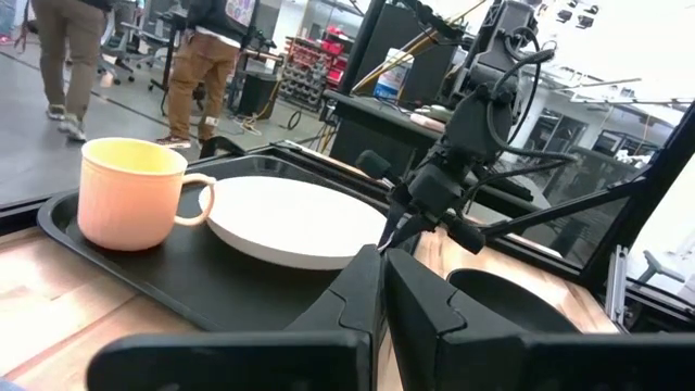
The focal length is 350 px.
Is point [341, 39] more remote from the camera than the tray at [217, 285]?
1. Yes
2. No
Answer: 1
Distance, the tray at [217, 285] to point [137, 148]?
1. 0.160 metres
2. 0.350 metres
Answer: 1
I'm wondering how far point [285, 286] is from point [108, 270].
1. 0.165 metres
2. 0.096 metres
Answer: 1
